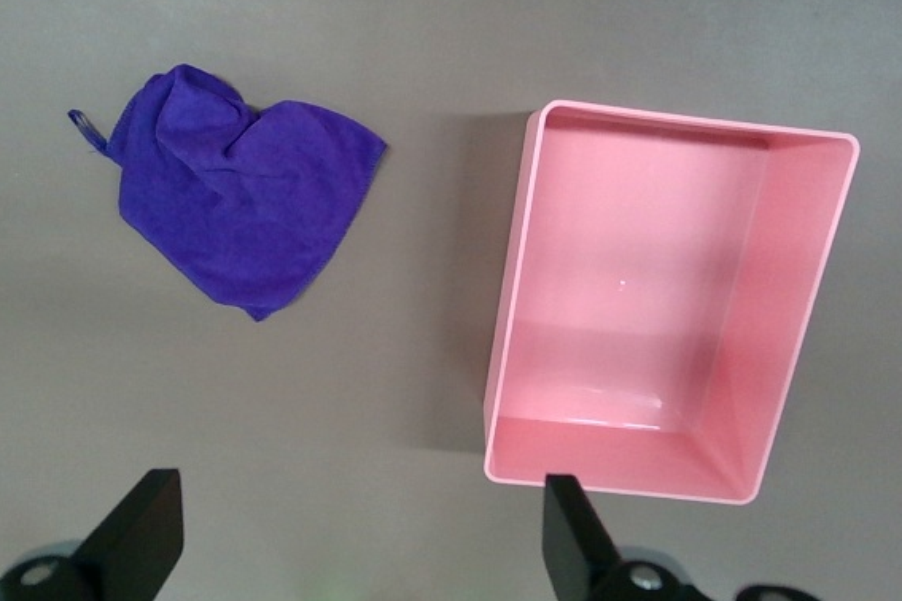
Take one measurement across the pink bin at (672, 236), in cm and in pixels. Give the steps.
Physical size ≈ 33.5 cm
Edge pixels: (638, 493), (696, 117)
Apparent size = √((696 - 638)² + (493 - 117)²) = 380 px
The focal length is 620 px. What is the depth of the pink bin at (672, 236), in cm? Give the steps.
Depth = focal length × physical size / apparent size = 620 × 33.5 / 380 = 54.7 cm
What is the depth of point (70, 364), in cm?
61.8
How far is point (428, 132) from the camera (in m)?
0.557
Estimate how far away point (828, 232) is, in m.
0.477
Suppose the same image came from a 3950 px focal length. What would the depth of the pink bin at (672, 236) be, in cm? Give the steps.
Depth = focal length × physical size / apparent size = 3950 × 33.5 / 380 = 348.2 cm
